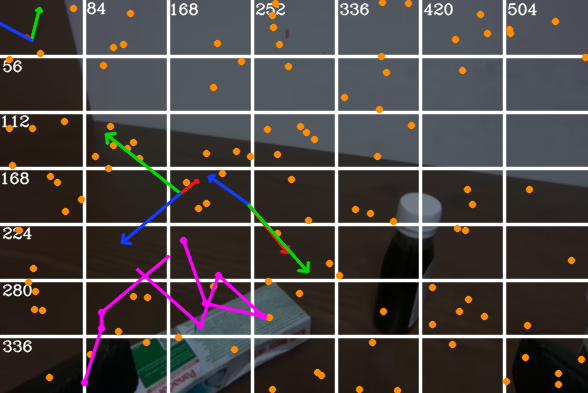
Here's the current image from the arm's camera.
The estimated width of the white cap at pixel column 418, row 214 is 2.9 centimetres.
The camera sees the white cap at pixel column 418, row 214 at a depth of 26.6 centimetres.
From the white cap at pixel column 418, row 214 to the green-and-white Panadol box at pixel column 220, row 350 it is 15.8 centimetres.
